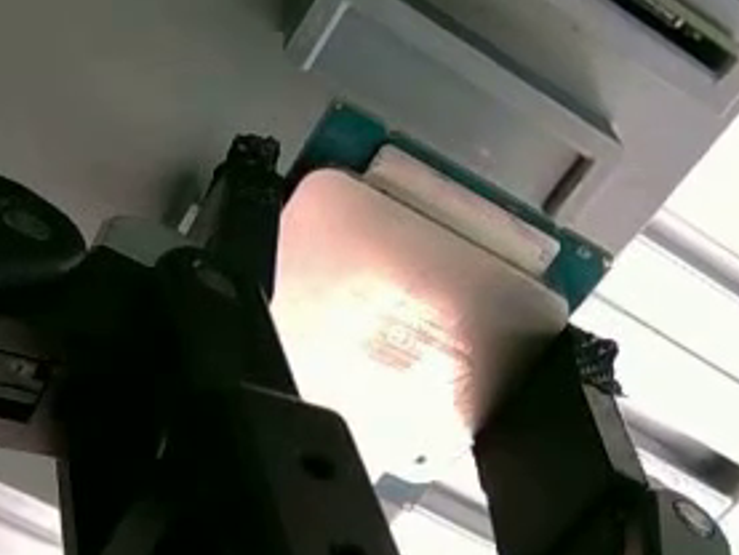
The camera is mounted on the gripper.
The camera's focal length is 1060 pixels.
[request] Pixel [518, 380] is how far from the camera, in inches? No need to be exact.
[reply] 6 inches from the camera.
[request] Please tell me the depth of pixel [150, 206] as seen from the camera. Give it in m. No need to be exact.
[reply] 0.20 meters or so.
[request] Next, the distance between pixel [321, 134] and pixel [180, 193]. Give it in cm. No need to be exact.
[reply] Around 7 centimeters.
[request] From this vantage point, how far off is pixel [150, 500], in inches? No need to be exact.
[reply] The camera is 4 inches from pixel [150, 500].
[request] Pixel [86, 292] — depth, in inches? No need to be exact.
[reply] Close to 4 inches.
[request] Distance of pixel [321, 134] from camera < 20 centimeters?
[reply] yes
